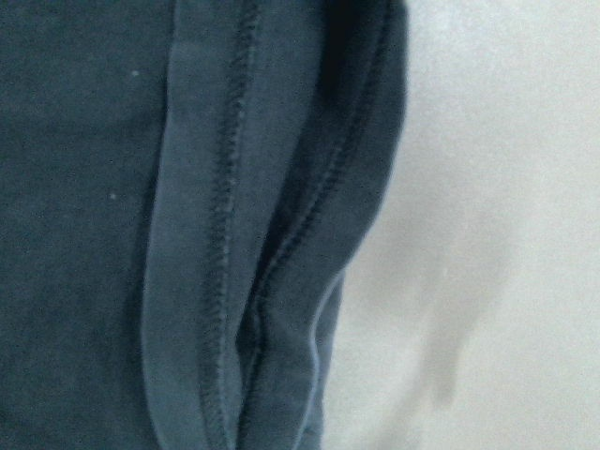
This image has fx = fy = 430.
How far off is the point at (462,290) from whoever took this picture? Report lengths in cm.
16 centimeters.
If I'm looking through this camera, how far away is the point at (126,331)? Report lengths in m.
0.13 meters.
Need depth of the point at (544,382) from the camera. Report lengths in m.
0.17 meters.
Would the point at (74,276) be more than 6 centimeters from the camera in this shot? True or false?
True.
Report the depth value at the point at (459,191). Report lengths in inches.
6 inches.
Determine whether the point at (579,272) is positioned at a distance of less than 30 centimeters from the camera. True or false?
True.
